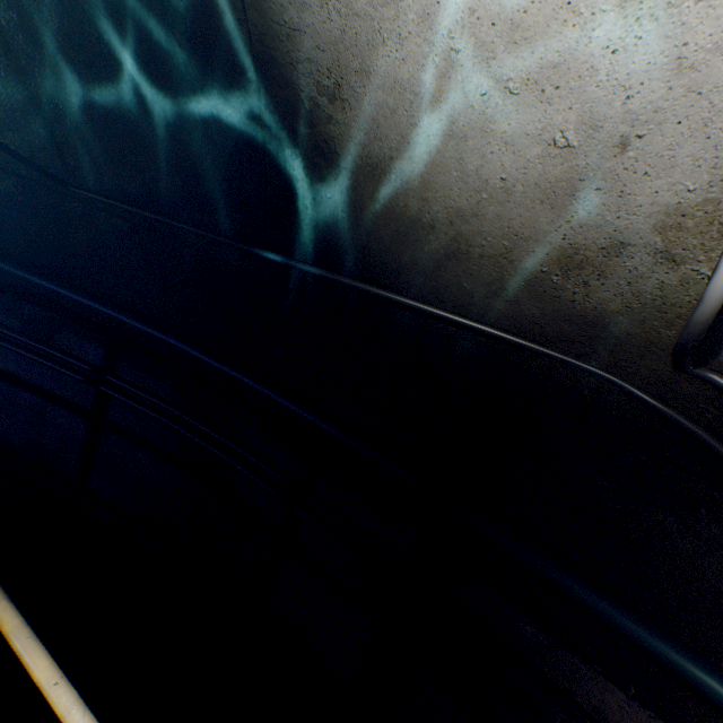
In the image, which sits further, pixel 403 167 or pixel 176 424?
pixel 176 424

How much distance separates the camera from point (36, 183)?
2428 millimetres

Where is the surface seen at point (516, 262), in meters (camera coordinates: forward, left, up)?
(1.44, -0.62, 0.39)

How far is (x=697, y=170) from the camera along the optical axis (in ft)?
3.31

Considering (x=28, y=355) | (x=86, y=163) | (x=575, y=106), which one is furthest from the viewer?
(x=28, y=355)

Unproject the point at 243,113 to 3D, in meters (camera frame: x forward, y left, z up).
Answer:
(1.80, 0.59, 1.23)

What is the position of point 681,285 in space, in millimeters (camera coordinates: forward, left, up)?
(1146, -1015, 242)

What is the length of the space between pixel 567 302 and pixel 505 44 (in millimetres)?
865

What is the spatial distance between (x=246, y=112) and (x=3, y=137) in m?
1.84

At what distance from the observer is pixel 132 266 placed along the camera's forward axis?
2447 millimetres

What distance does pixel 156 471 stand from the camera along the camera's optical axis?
2688mm

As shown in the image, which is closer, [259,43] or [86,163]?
[259,43]

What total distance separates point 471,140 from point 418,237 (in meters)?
0.42

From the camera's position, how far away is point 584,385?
1.43 metres

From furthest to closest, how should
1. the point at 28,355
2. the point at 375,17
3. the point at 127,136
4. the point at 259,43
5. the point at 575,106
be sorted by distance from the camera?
the point at 28,355 > the point at 127,136 > the point at 259,43 > the point at 375,17 > the point at 575,106

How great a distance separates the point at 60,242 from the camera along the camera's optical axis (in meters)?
2.54

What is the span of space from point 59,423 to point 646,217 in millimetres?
3768

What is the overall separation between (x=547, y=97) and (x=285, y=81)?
43.7 inches

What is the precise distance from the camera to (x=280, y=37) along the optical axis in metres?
1.49

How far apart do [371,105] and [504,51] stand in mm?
526

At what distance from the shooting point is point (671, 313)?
46.9 inches

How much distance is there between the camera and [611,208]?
1180 millimetres

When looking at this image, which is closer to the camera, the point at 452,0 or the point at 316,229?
the point at 452,0
